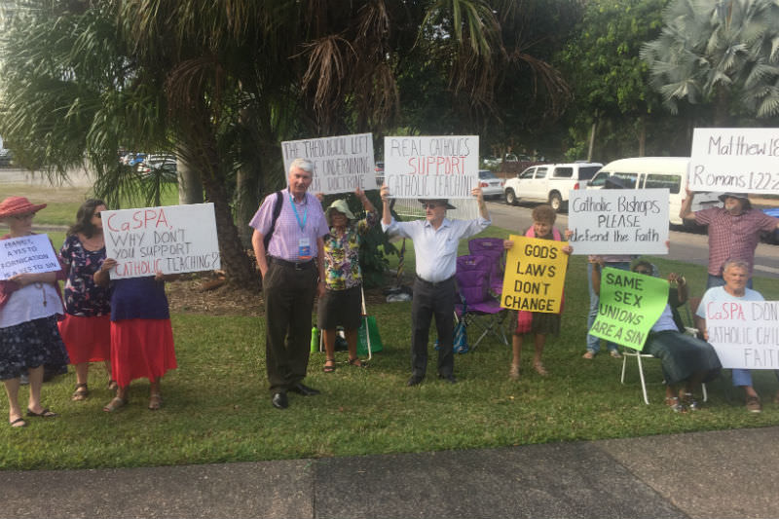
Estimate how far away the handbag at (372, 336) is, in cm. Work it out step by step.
Edges: (368, 314), (373, 353)
Physical span ≈ 39.1 cm
Apparent span = √((373 - 368)² + (353 - 314)²) = 39 px
Focal length ≈ 650 px
Depth = focal length · physical span / apparent span = 650 · 39.1 / 39 = 651.7 cm
